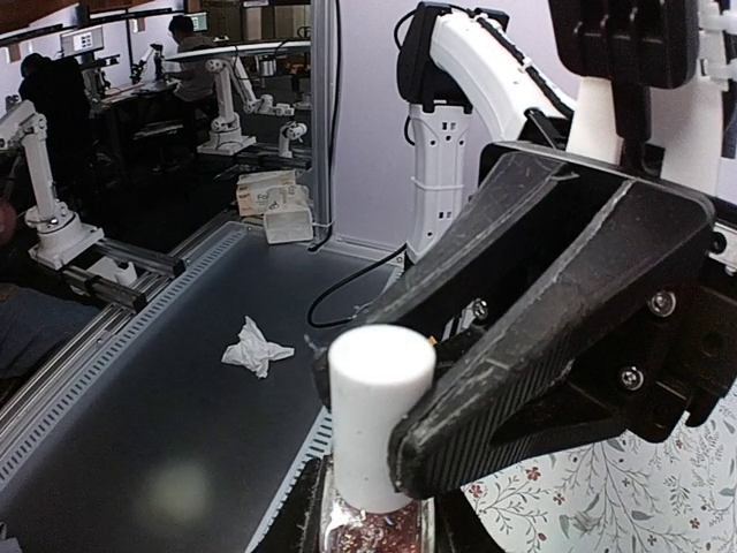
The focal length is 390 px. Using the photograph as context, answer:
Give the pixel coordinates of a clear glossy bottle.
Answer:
(371, 532)

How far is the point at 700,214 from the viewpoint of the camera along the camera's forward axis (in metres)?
0.061

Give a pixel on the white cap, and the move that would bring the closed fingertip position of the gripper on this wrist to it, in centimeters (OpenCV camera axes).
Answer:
(380, 403), offset (0.0, -3.4, -4.1)

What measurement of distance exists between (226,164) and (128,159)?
2.388 meters

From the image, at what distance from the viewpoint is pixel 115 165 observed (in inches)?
109.40

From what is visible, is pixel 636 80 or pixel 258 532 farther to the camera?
pixel 258 532

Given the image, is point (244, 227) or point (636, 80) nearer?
point (636, 80)

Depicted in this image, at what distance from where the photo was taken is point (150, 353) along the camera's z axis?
530 millimetres

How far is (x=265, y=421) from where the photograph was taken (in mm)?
456

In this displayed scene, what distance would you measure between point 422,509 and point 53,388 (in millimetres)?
637

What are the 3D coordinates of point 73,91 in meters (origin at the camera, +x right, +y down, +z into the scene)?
(-2.044, -1.257, 1.964)

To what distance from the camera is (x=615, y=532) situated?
0.323m

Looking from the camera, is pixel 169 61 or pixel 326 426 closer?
pixel 326 426

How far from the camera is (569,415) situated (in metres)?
0.079

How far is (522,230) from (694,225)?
0.125 feet

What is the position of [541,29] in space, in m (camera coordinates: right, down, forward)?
(0.257, -0.365, 0.469)

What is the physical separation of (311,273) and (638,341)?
2.150ft

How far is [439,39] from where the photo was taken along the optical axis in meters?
0.317

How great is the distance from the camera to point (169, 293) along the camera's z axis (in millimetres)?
647
